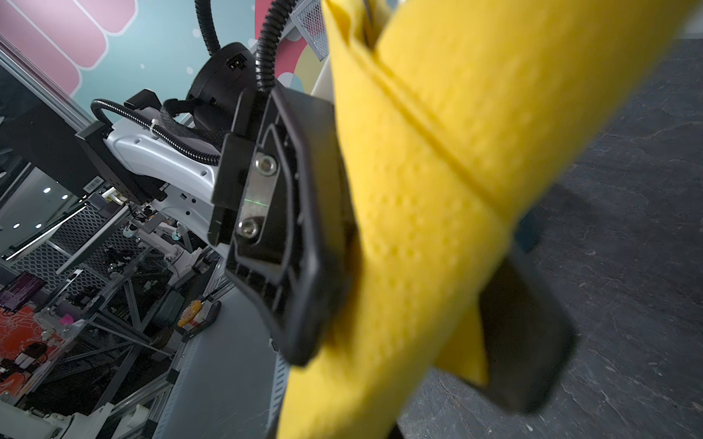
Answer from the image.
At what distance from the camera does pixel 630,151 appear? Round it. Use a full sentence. Pixel 630,151 has a depth from the camera of 38 cm.
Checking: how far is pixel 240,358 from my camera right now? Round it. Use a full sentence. Pixel 240,358 is at a depth of 60 cm.
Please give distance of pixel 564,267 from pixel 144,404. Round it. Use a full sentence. The segment joining pixel 564,267 and pixel 144,404 has a length of 98 cm.
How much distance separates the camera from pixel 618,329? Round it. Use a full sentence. Pixel 618,329 has a depth from the camera of 27 cm.
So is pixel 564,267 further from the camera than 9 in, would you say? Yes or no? yes
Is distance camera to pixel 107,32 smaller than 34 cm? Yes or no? no
